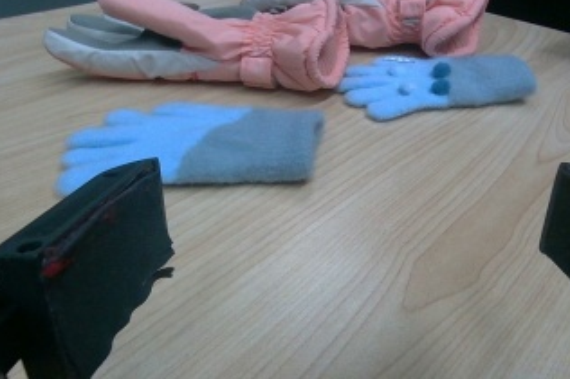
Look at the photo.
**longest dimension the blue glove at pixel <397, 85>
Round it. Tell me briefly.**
I'd guess 5 inches.

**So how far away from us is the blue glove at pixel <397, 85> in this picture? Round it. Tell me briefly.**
Roughly 10 inches.

